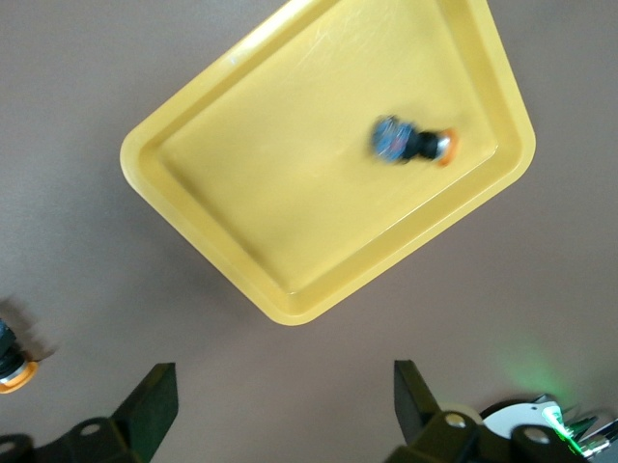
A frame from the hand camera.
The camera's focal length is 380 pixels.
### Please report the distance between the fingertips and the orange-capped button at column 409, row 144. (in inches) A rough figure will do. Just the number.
11

